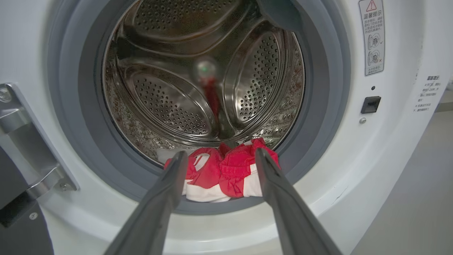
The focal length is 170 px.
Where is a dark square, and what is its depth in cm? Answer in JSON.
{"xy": [372, 101], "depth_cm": 20.1}
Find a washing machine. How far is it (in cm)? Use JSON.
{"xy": [324, 71], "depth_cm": 18.5}
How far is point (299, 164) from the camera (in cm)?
23.5
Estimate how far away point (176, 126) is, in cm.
50.9
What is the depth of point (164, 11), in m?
0.40
